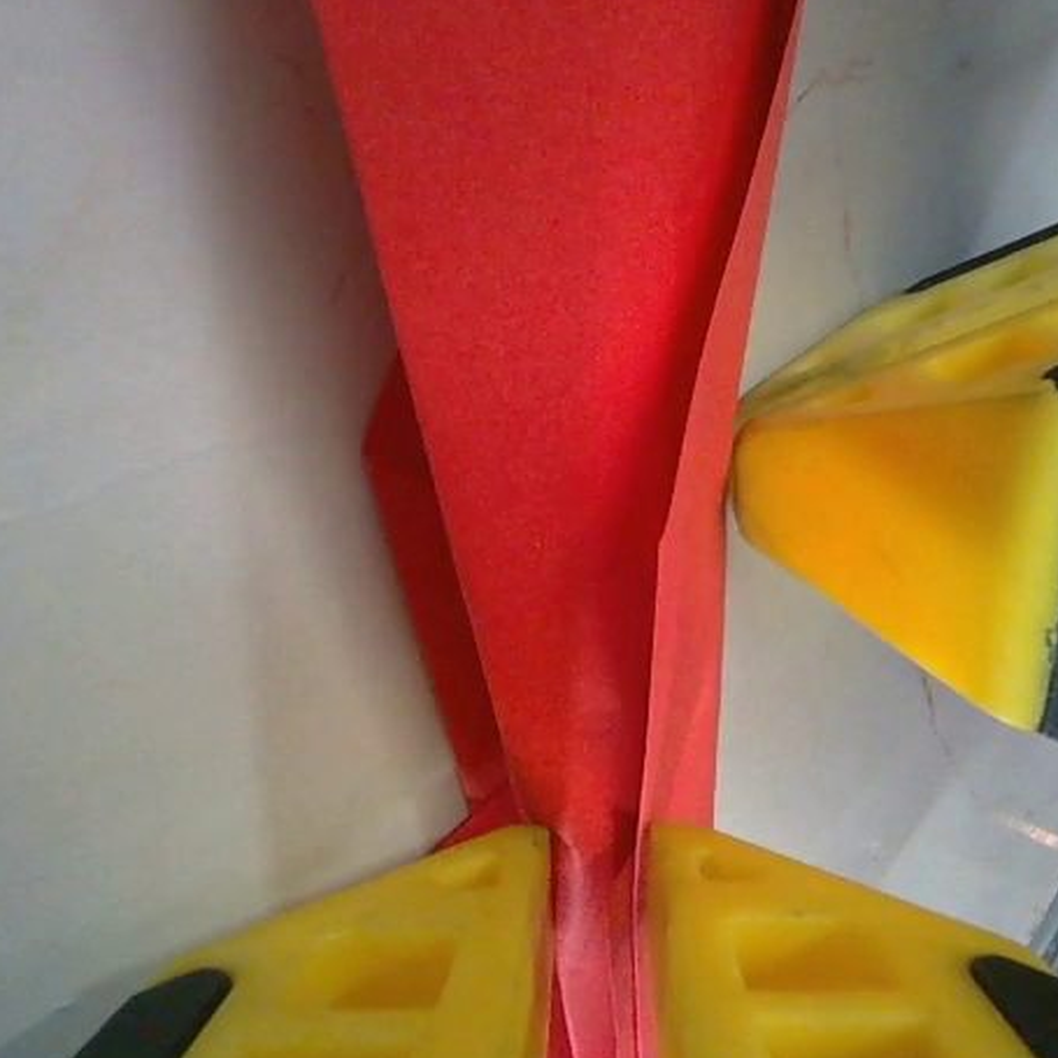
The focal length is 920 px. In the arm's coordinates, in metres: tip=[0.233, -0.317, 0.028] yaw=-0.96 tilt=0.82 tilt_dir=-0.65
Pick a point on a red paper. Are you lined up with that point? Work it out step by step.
Red paper: pixel (566, 136)
Spot straight below the gripper: (594, 866)
Error right in the picture ≈ -0.001 m
Error up in the picture ≈ 0.070 m
Picture right, in the arm's axes = (cos(yaw), sin(yaw)) = (cos(-0.96), sin(-0.96)) = (0.574, -0.819)
Picture up, in the arm's axes = (-sin(yaw), cos(yaw)) = (0.819, 0.574)
Move = error right * picture right + error up * picture up = -0.001 * (0.574, -0.819) + 0.070 * (0.819, 0.574) = (0.057, 0.041) m
Goal = tip + move = (0.233, -0.317) + (0.057, 0.041) = (0.290, -0.276) m
Length of the move = sqrt(0.057^2 + 0.041^2) = 0.070 m
Lined up (within 0.02 m)? 0.070 >= 0.02, so no
